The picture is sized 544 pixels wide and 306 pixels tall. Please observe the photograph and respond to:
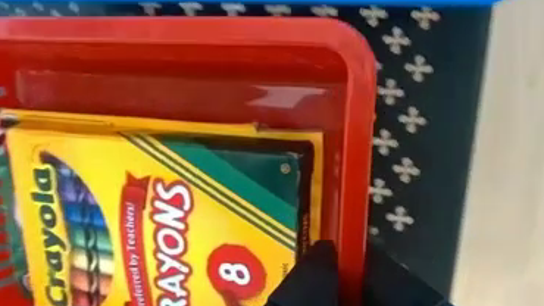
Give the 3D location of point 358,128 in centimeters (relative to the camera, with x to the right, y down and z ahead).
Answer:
(1.5, -0.4, 8.3)

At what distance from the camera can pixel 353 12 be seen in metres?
0.152

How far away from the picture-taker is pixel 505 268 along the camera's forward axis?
0.283m

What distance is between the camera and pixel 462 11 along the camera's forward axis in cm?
14.2

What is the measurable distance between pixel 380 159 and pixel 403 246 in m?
0.029

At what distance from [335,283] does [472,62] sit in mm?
93

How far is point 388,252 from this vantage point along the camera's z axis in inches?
6.01

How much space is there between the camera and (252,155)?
137mm

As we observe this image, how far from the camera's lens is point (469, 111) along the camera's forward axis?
0.469ft

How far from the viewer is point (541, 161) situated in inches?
10.80

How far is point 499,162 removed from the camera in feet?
0.923

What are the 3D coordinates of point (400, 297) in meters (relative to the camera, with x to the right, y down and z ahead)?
(0.021, 0.023, 0.074)

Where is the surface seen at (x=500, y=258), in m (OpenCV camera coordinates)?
(0.141, 0.065, 0.284)

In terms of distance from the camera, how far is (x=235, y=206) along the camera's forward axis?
14.2 cm

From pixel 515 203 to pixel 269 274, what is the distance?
203 mm

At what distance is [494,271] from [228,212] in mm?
215

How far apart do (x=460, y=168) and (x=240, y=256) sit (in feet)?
0.240
